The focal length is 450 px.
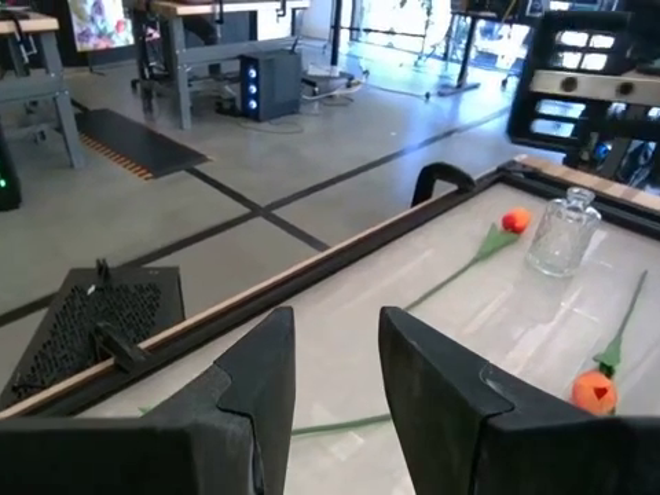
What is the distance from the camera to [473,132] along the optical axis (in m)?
3.721

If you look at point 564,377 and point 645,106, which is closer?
point 645,106

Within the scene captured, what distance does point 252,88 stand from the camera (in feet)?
11.251

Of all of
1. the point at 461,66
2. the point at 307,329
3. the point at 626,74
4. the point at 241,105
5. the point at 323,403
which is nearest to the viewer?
the point at 626,74

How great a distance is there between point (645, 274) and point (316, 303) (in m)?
0.462

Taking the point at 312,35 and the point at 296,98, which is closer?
the point at 296,98

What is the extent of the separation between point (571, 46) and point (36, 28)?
8.822 feet

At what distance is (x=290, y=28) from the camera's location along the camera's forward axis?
12.043ft

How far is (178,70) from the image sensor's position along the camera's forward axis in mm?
3089

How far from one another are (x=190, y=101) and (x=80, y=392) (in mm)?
3257

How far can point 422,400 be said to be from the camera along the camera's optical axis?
0.079m

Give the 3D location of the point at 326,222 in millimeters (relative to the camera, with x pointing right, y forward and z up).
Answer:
(-22, 2367, 134)

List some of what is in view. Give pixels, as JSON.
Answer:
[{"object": "clear glass vase", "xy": [564, 234]}]

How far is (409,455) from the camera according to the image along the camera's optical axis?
0.289 ft

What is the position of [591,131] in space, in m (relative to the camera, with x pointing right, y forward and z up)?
(0.114, 0.204, 0.051)

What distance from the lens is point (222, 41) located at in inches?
129.74

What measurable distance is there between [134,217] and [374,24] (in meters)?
4.057

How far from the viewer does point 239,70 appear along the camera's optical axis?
11.321 ft
